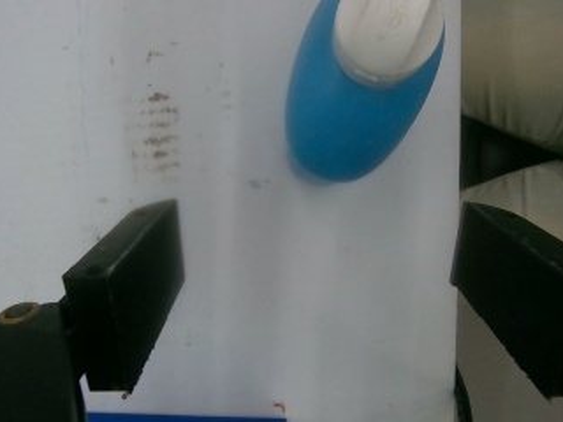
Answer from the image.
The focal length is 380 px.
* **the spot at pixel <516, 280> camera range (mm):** 79
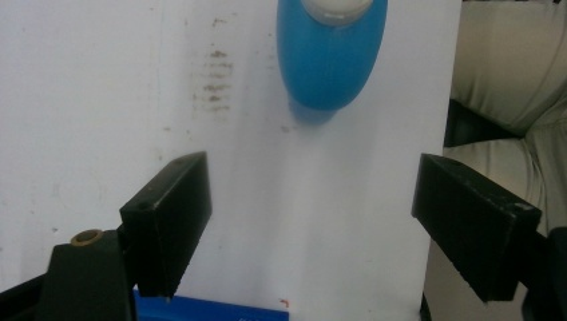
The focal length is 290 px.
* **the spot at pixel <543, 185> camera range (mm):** 401
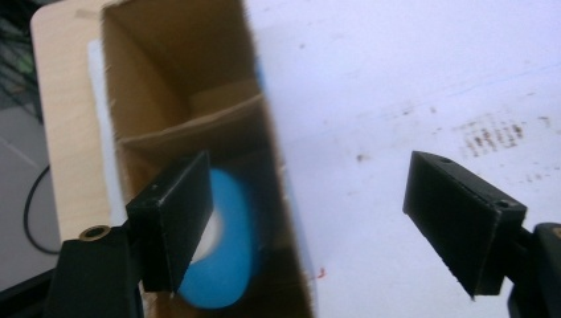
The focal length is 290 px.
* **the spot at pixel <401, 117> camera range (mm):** 331
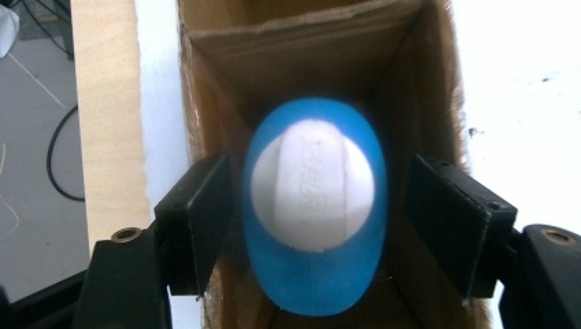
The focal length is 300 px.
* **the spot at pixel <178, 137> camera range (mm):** 296
